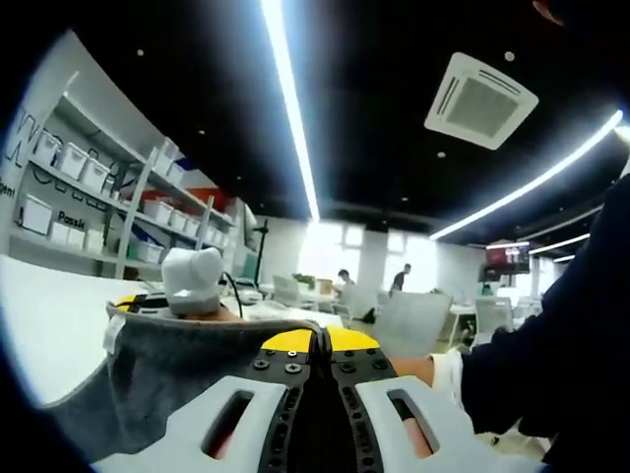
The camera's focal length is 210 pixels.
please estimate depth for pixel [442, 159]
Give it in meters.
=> about 2.43 m
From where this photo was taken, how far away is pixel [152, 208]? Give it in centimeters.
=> about 206 cm
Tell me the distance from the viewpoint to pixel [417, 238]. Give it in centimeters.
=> about 551 cm
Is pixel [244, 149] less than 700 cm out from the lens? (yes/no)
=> yes
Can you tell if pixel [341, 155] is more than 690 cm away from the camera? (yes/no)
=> no
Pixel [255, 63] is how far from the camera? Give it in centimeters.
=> about 146 cm
